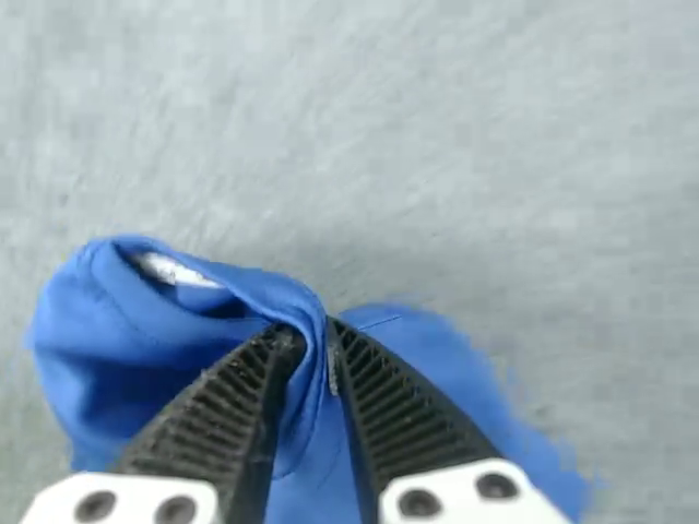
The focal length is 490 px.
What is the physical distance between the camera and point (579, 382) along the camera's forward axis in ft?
0.751

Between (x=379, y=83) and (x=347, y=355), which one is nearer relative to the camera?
(x=347, y=355)

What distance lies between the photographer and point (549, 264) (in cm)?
23.1

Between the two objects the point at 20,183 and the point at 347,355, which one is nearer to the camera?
the point at 347,355

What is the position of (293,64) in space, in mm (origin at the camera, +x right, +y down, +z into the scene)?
(-24, -92, 240)

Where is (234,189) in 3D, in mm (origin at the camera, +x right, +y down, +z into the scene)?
(-53, -32, 240)

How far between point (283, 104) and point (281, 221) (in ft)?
0.185

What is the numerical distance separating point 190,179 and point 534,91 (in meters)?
0.168

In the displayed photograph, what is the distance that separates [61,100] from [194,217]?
0.088m

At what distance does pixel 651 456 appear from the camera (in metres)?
0.226

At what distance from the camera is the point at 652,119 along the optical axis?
229 mm

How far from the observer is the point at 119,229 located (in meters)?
0.241

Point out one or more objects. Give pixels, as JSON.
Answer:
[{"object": "blue shirt", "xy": [132, 349]}]

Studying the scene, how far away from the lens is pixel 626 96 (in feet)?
0.753

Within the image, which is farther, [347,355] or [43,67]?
[43,67]

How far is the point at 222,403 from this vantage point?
97 mm

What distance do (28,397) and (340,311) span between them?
15.7 cm

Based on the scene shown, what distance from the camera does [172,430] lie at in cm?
9.0
